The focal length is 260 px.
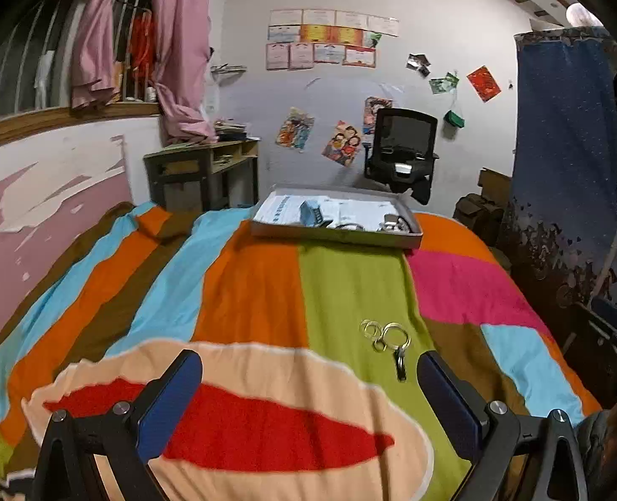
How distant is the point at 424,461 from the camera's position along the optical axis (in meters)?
0.202

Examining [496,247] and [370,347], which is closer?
[370,347]

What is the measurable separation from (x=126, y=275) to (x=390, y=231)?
2.314ft

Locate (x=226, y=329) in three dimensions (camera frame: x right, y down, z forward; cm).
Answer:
(-13.1, 12.2, 38.3)

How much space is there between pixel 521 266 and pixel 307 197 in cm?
110.5

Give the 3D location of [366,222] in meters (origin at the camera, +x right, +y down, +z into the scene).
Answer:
(0.128, -0.064, 0.563)

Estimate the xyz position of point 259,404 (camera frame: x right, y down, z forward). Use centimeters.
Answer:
(-5.9, 18.1, 26.6)

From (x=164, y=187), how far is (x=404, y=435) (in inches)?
57.24

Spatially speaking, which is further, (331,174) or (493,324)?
(331,174)

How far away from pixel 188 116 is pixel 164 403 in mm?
1539

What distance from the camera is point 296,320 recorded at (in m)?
0.369

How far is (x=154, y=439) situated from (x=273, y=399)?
247mm

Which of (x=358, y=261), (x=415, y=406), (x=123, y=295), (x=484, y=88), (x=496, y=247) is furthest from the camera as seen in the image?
(x=484, y=88)

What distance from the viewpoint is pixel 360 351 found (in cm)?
35.0

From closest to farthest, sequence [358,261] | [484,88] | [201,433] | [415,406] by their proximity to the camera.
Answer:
1. [201,433]
2. [415,406]
3. [358,261]
4. [484,88]

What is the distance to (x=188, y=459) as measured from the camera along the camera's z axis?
0.593 ft

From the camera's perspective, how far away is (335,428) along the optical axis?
0.241 m

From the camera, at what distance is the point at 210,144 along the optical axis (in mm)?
1190

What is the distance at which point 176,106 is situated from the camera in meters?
1.166

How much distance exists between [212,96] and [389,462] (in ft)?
8.144

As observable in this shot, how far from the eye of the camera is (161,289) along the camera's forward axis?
0.508 meters

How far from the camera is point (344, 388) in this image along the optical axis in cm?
28.5

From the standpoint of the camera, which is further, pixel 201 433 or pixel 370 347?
pixel 370 347
